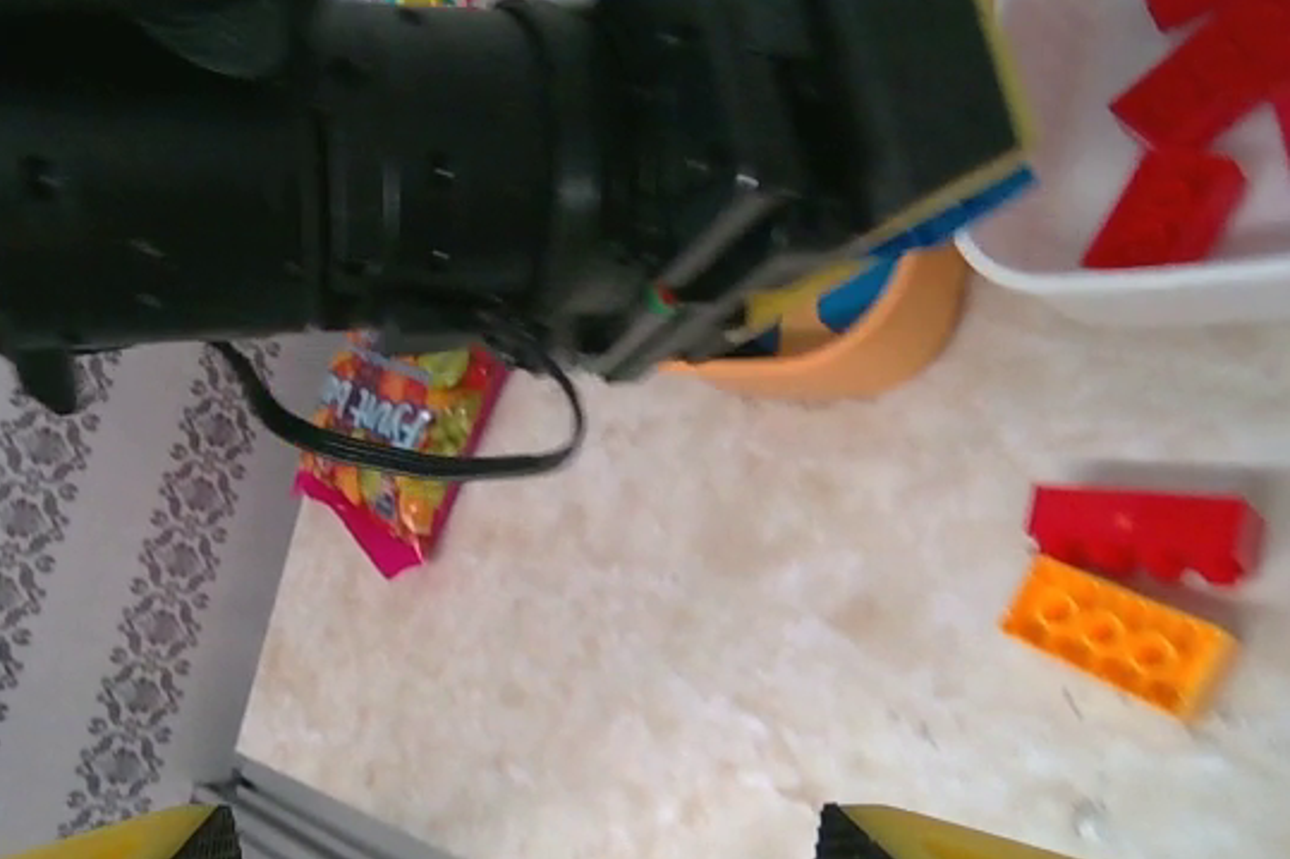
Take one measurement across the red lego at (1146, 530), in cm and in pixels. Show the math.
Actual size ≈ 2.6 cm
Opposite edges: (1144, 571), (1148, 495)
Size in pixels = sqrt((1148 - 1144)^2 + (571 - 495)^2) = 76 px
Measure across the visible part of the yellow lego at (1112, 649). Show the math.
Actual size ≈ 3.0 cm
Opposite edges: (1098, 679), (1138, 597)
Size in pixels = sqrt((1138 - 1098)^2 + (679 - 597)^2) = 91 px
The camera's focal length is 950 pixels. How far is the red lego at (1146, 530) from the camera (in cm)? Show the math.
Depth = focal length * actual size / size in pixels = 950 * 2.6 / 76 = 32.5 cm
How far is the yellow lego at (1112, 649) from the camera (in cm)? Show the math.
Depth = focal length * actual size / size in pixels = 950 * 3.0 / 91 = 31.3 cm
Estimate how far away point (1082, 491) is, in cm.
32.4
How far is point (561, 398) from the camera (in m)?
0.60
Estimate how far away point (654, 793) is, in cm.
45.9
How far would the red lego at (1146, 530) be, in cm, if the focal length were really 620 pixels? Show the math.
Depth = focal length * actual size / size in pixels = 620 * 2.6 / 76 = 21.2 cm
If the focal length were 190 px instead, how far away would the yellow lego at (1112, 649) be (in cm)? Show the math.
Depth = focal length * actual size / size in pixels = 190 * 3.0 / 91 = 6.3 cm
